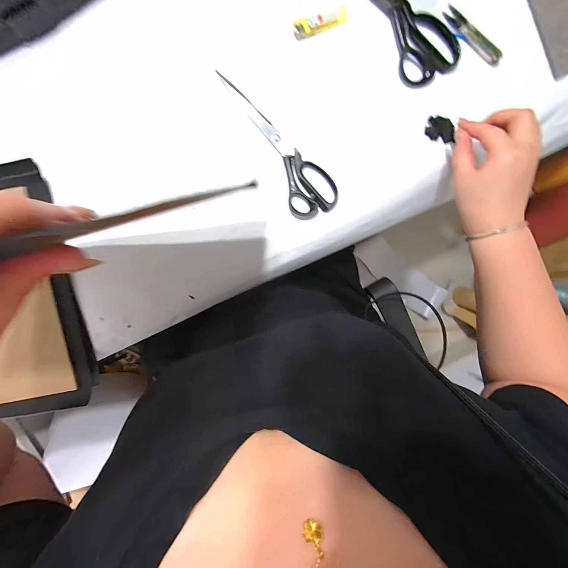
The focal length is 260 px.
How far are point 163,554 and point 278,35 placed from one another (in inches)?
21.61

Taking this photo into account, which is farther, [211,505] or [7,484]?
[7,484]

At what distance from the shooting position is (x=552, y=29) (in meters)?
0.36

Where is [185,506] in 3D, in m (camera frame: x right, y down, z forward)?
(-0.063, 0.142, 0.166)

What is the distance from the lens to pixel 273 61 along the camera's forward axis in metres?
0.37

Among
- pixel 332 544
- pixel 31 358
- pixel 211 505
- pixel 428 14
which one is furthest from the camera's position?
pixel 31 358

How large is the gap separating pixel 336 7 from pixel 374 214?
0.918 feet

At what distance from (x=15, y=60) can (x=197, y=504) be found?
0.57 m

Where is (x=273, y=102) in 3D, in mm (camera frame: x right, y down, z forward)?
(-15, -261, 373)

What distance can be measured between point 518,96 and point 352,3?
26.2cm

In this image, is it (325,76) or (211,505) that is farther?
(325,76)

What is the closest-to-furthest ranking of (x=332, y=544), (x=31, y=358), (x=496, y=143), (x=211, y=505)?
(x=332, y=544), (x=211, y=505), (x=496, y=143), (x=31, y=358)

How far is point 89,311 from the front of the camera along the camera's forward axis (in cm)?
39.4

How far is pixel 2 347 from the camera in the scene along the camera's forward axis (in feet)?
1.23

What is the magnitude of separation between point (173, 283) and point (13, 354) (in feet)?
0.83

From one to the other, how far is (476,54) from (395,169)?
0.628 feet

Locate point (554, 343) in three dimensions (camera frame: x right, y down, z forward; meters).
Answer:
(0.322, 0.071, 0.309)

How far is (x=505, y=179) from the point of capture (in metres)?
0.30

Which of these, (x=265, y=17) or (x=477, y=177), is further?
(x=265, y=17)

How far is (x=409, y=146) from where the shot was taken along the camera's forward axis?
1.234 ft

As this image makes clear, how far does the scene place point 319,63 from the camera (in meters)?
0.37

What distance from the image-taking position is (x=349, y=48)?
36.3 centimetres

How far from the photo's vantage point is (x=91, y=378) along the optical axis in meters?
0.40
